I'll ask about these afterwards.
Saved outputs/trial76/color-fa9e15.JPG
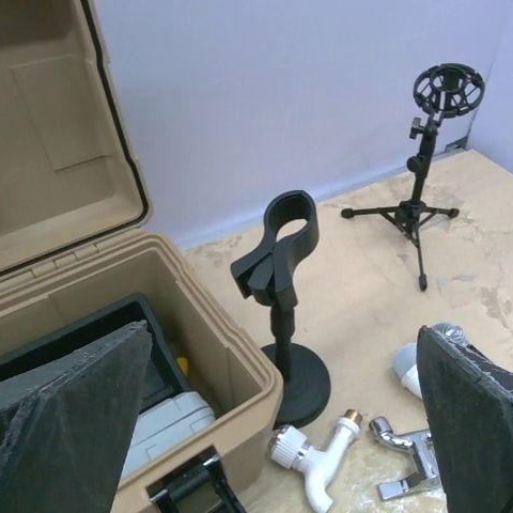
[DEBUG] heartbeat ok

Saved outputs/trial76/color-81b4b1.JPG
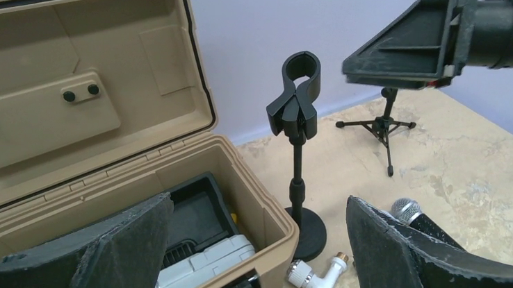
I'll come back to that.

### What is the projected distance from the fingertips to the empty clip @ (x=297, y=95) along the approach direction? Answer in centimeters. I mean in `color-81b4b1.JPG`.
17.6 cm.

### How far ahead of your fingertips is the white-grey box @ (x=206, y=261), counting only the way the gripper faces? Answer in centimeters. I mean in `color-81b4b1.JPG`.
6.1 cm.

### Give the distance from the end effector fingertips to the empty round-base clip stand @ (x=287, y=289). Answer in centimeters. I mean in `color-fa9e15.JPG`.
20.8 cm.

